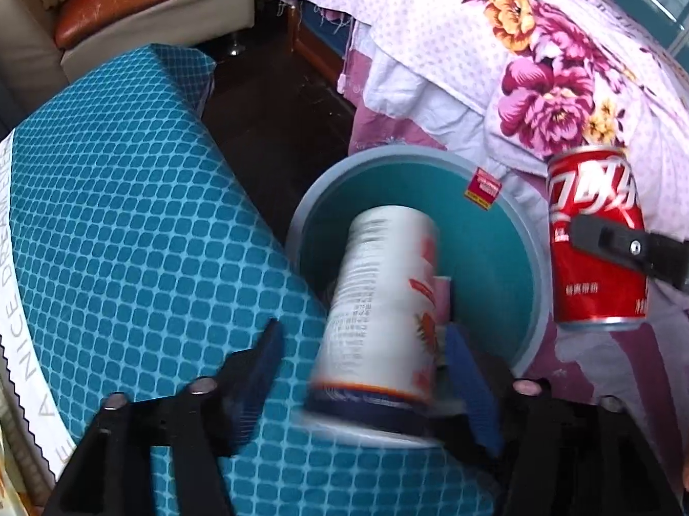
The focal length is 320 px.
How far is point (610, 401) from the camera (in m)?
0.06
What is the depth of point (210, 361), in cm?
13.8
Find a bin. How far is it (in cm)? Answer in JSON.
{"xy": [525, 242], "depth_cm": 27.5}
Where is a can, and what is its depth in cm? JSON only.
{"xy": [595, 286], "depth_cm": 12.2}
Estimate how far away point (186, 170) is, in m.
0.17
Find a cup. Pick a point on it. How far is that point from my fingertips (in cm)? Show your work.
Where the fingertips would meet: at (362, 329), depth ~ 13.1 cm
Cup: at (382, 309), depth ~ 11.7 cm
Ahead = object depth - fingertip depth = 11.7 - 13.1 = -1.4 cm
Right of the fingertips ~ 0.8 cm
Down from the fingertips ~ -1.2 cm
Straight-line distance = sqrt(ahead**2 + right**2 + down**2) = sqrt((-1.4)**2 + 0.8**2 + (-1.2)**2) = 2.0 cm
